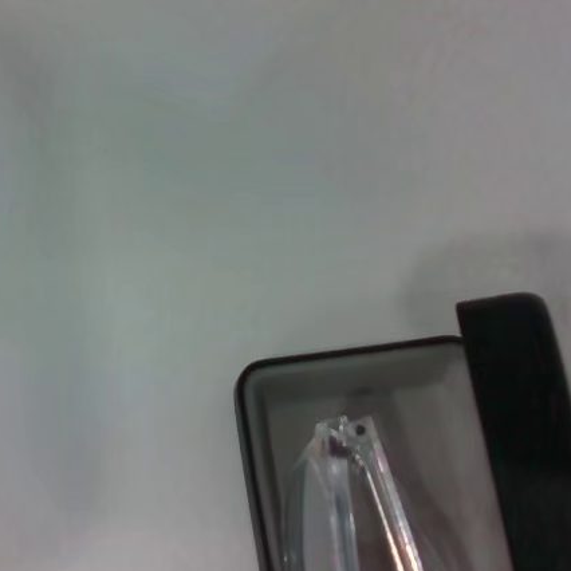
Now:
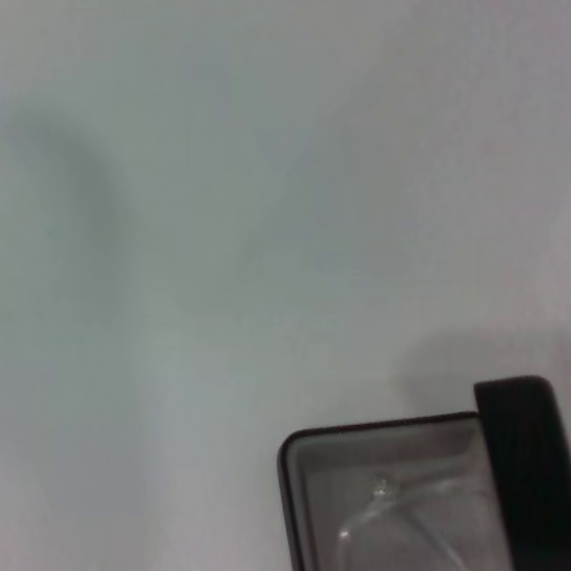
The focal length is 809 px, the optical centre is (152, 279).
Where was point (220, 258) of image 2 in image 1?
[172, 167]
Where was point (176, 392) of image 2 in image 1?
[123, 320]
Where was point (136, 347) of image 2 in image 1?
[77, 272]
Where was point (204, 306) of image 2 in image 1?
[154, 223]
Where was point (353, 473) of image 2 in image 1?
[320, 406]
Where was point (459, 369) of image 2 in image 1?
[440, 286]
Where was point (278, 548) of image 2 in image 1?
[236, 490]
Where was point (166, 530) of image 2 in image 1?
[113, 473]
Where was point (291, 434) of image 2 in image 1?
[249, 365]
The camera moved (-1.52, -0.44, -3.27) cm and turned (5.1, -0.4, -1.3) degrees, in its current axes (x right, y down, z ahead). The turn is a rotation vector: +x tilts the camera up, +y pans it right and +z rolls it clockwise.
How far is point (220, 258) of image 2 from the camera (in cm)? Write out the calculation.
Match in image 1: (172, 167)
Lens distortion: small
With the camera's turn undone = (172, 167) rotated by (-5.1, 0.4, 1.3) degrees = (179, 240)
Disparity in x = 179 - 220 = -41 px
Pixels from centre = 179 - 152 = 27 px
Depth = (focal length * move right - pixels from centre * move ahead) / disparity = (809 * (-1.52) - 27 * (-3.27)) / (-41) = (-1229.68 - (-88.29)) / (-41) = -1141.39 / (-41) = 27.8 cm
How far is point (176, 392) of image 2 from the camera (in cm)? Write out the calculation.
Match in image 1: (123, 320)
Lens distortion: small
With the camera's turn undone = (123, 320) rotated by (-5.1, 0.4, 1.3) degrees = (127, 392)
Disparity in x = 127 - 176 = -49 px
Pixels from centre = 127 - 152 = -25 px
Depth = (focal length * move right - pixels from centre * move ahead) / disparity = (809 * (-1.52) - (-25) * (-3.27)) / (-49) = (-1229.68 - 81.75) / (-49) = -1311.43 / (-49) = 26.8 cm
